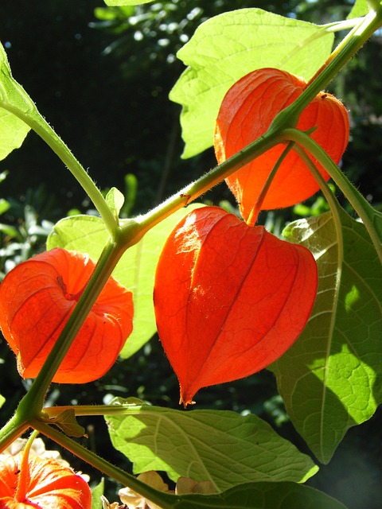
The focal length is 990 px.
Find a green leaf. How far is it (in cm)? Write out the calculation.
Location: (205, 446)
Opposite edges: (108, 427), (317, 467)
Apparent size = sqrt((317 - 108)^2 + (467 - 427)^2) = 213 px
Real size ≈ 7.0 cm
Distance from the camera = focal length * real size / apparent size = 990 * 7.0 / 213 = 32.5 cm
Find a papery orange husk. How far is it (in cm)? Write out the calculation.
Location: (228, 297)
Opposite edges: (190, 402), (259, 226)
Apparent size = sqrt((259 - 190)^2 + (402 - 226)^2) = 189 px
Real size ≈ 5.3 cm
Distance from the camera = focal length * real size / apparent size = 990 * 5.3 / 189 = 27.8 cm
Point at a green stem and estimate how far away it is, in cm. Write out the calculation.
Location: (70, 332)
Opposite edges: (25, 418), (118, 243)
Apparent size = sqrt((118 - 25)^2 + (418 - 243)^2) = 198 px
Real size ≈ 5.2 cm
Distance from the camera = focal length * real size / apparent size = 990 * 5.2 / 198 = 26.0 cm
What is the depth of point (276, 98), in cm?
32.3
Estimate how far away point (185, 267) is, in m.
0.276
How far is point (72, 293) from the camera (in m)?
0.306
